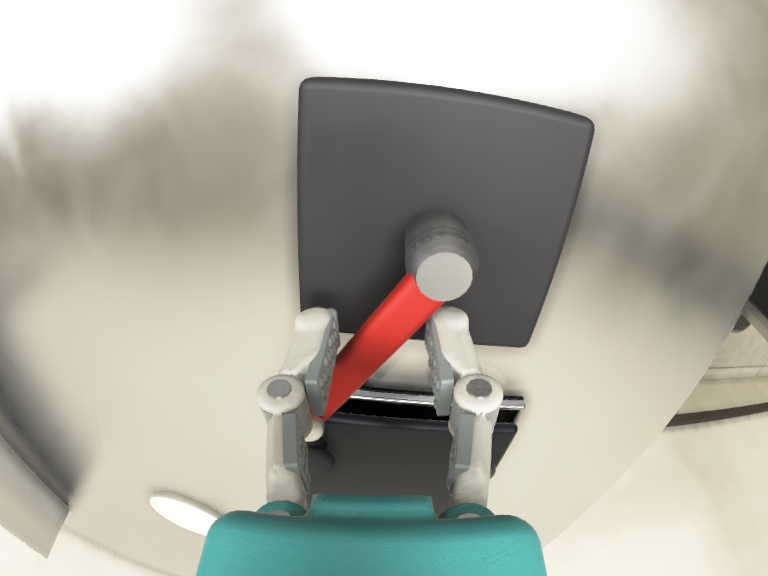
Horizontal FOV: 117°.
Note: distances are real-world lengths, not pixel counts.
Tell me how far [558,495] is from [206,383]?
29.9 centimetres

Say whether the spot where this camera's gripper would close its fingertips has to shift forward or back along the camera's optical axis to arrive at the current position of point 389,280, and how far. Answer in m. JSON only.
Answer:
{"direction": "forward", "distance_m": 0.021}

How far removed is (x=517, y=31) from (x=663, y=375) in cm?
21.6

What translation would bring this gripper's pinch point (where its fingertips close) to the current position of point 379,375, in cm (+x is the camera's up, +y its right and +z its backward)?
(-2.8, -0.2, -7.7)

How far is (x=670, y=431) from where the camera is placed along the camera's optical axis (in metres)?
1.165

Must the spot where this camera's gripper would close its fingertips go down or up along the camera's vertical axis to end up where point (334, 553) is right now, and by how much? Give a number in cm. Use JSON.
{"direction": "down", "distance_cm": 2.1}

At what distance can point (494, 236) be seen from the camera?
12.8cm

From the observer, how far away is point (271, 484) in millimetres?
73

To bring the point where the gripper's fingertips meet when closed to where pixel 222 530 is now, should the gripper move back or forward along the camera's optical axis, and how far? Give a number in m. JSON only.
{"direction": "back", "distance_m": 0.070}

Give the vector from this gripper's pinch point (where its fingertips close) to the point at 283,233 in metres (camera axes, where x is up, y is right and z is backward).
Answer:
(0.041, -0.041, -0.035)

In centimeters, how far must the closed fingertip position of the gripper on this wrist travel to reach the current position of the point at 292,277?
6.5

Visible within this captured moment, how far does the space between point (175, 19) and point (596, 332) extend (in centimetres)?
24.0

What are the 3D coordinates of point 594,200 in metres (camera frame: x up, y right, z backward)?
(0.037, 0.088, -0.138)

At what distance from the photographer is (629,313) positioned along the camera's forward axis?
0.550 ft

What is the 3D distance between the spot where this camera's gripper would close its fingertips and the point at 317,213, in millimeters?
50

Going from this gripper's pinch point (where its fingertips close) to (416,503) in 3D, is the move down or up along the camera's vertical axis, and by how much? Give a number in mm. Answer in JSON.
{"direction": "down", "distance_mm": 19}

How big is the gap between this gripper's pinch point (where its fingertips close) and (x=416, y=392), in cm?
9.0

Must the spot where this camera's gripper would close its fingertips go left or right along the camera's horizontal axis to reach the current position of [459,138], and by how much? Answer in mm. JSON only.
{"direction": "right", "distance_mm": 25}

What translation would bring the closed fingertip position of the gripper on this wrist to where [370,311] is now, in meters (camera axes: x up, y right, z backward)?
(0.009, -0.005, -0.030)

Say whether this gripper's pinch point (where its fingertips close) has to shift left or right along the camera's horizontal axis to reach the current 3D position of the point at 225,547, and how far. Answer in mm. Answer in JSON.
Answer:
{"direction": "left", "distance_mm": 24}
